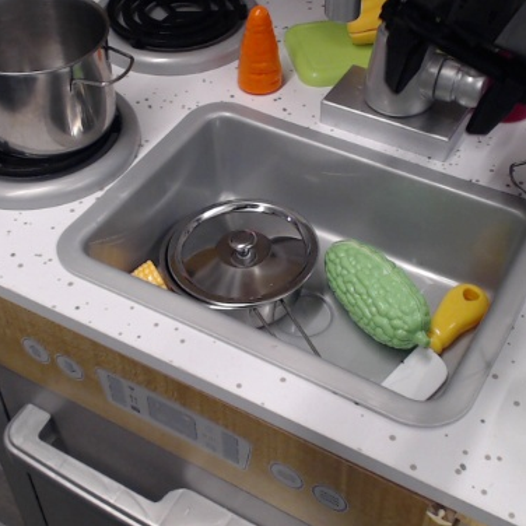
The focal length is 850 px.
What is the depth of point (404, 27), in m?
0.453
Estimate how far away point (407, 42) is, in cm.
45.9
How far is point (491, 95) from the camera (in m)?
0.453
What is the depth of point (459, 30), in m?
0.435
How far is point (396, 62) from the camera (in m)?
0.474
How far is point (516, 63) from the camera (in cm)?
44.1
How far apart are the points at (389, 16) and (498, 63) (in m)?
0.065
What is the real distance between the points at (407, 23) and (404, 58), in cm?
2.1
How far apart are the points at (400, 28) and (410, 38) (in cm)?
0.7
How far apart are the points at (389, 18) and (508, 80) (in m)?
0.074
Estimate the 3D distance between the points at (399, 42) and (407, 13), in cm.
1.6
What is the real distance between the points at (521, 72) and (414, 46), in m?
0.060
